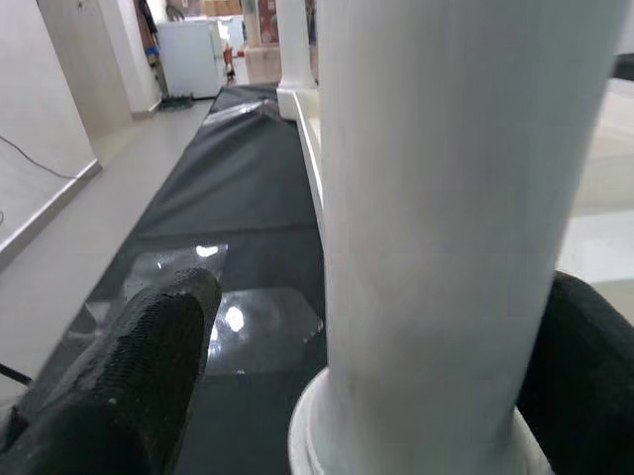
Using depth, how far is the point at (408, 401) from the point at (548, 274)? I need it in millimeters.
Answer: 31 millimeters
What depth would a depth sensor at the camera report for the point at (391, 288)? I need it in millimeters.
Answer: 62 millimeters
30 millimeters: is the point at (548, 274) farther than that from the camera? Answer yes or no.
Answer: Yes
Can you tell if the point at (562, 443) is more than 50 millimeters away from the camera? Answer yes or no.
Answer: Yes
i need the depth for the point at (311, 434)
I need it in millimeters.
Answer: 89 millimeters
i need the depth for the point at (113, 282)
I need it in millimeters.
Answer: 345 millimeters
